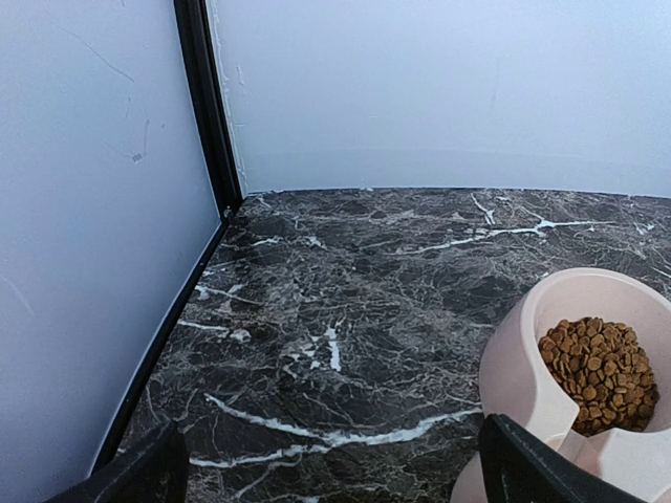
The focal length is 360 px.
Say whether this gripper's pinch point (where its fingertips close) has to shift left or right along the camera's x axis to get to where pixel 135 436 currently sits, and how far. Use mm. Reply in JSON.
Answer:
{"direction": "left", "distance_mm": 126}

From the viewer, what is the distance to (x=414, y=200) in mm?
404

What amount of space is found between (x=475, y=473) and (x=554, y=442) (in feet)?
0.134

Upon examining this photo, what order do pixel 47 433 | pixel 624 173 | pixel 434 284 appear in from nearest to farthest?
pixel 47 433
pixel 434 284
pixel 624 173

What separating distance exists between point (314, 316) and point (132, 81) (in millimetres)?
272

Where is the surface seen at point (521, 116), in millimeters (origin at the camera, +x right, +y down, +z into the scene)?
(247, -173, 389)

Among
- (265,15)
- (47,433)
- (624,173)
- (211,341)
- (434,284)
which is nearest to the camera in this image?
(47,433)

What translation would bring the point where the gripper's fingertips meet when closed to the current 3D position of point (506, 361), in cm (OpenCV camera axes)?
(9.8, 0.6, 8.5)

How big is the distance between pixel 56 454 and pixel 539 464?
0.875 ft

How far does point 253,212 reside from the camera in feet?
1.363

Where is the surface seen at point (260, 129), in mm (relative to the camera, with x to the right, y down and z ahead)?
(-86, -160, 441)

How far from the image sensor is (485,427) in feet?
0.297

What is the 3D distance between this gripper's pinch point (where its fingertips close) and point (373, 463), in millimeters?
103

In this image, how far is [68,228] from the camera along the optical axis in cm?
21.3

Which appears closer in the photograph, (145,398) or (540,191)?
(145,398)

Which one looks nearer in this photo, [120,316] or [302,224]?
[120,316]

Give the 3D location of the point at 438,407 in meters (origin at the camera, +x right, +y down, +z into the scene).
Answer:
(0.068, 0.093, 0.197)

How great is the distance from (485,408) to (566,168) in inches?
15.43

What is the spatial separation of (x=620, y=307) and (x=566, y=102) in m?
0.308

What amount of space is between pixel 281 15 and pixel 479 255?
343mm

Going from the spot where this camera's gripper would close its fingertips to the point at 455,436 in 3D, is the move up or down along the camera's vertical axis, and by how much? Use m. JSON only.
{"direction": "down", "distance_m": 0.051}

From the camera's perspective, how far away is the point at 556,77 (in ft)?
1.152

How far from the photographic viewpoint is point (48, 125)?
186mm

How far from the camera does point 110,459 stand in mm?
187

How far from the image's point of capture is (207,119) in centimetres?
41.6

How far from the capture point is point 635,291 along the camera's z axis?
0.186m

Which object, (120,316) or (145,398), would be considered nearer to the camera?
(145,398)
